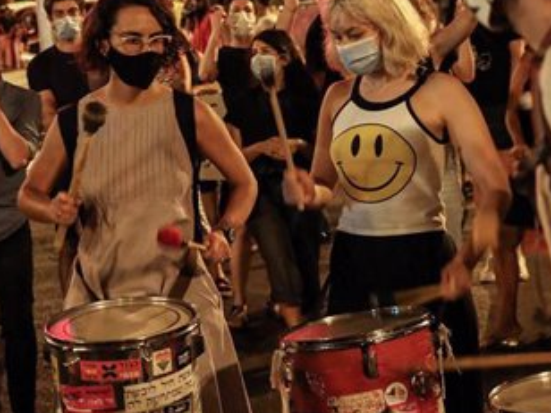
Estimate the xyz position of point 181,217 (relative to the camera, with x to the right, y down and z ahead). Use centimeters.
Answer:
(-34, 4, 422)

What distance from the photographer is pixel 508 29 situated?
190 cm

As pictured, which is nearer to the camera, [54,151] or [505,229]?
[54,151]

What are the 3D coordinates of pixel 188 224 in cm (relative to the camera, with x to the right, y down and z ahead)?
(-31, 6, 427)

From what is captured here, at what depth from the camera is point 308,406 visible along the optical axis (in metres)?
3.57

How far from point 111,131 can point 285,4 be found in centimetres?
483

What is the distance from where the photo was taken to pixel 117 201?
13.6 feet

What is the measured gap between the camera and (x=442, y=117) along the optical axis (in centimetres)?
409

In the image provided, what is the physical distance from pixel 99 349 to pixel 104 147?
0.88 meters

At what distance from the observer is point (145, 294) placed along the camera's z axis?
4.13 meters

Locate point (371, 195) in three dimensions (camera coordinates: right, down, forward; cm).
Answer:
(34, -4, 415)

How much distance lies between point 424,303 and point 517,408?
829mm

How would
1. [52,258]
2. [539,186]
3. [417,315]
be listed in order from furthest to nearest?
[52,258]
[417,315]
[539,186]

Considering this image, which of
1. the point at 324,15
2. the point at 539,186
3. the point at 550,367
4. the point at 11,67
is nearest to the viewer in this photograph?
the point at 539,186

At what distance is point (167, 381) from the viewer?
3.63 m

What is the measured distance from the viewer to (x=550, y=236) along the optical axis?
183 cm

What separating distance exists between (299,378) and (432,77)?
125cm

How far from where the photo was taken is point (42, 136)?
21.0 ft

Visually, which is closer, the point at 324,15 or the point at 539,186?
the point at 539,186

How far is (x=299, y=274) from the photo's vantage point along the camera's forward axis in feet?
23.9

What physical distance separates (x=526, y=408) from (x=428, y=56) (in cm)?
160

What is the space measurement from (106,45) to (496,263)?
11.8 ft

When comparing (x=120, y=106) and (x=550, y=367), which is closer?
(x=120, y=106)
